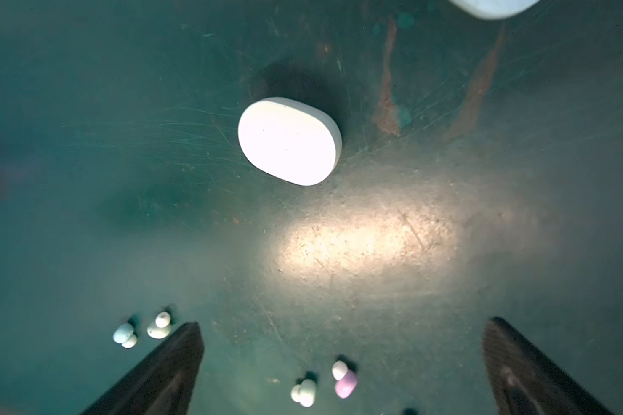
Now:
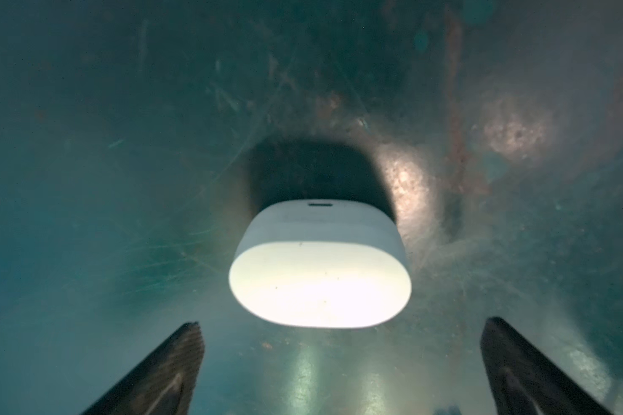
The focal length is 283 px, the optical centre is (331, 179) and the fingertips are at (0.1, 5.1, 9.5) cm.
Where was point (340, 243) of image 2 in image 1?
[305, 113]
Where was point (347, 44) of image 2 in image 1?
[341, 19]
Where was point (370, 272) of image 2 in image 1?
[316, 135]
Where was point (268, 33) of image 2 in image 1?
[305, 1]
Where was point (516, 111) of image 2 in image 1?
[419, 85]
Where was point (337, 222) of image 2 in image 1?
[307, 107]
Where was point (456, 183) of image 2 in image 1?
[381, 121]
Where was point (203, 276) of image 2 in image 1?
[218, 143]
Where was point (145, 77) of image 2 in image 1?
[239, 3]
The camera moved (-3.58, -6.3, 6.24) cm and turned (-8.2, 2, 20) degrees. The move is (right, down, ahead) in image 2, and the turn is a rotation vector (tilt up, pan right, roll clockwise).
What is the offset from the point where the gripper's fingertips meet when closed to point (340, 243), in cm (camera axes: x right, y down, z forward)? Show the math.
Same point in image 1: (305, 113)
Lens distortion: small, but non-square pixels can throw off triangulation
Depth by eye ≈ 8.3 cm
Right of the camera = (x − centre x) × depth ÷ focal length = (340 − 331) × 8.3 ÷ 283 = 0.3 cm
Down from the camera = (y − centre y) × depth ÷ focal length = (243 − 179) × 8.3 ÷ 283 = 1.9 cm
Offset = (right, down, depth) − fingertips = (0.3, 1.9, 8.3) − (0.1, 5.1, 9.5) = (0.2, -3.2, -1.2) cm
Would the fingertips close on that exact spot? no
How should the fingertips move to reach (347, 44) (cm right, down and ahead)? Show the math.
Same point in image 1: (341, 19)
Lens distortion: small, but non-square pixels can throw off triangulation
Depth by eye ≈ 7.8 cm
Right of the camera ≈ 0.4 cm
Down from the camera ≈ -3.4 cm
Offset = (right, down, depth) − fingertips = (0.4, -3.4, 7.8) − (0.1, 5.1, 9.5) = (0.3, -8.5, -1.7) cm
Would the fingertips close on that exact spot? no
